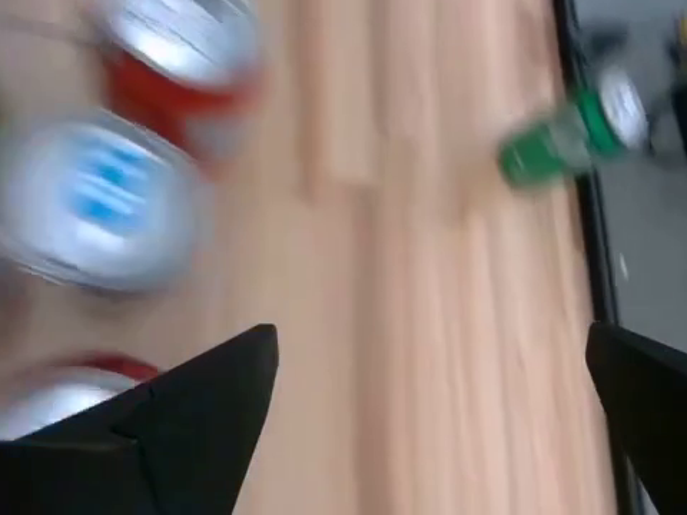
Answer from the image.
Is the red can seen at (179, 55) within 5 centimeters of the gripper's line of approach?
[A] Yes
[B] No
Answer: B
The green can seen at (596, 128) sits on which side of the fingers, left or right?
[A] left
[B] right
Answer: B
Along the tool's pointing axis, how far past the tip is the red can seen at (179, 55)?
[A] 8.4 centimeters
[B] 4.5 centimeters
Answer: A
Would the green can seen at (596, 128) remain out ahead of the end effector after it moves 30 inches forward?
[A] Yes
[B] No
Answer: B
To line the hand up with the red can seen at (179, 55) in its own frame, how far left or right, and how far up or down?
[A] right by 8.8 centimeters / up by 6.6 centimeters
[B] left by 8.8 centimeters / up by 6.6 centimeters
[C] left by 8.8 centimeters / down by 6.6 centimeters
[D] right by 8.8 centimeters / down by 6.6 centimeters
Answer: B
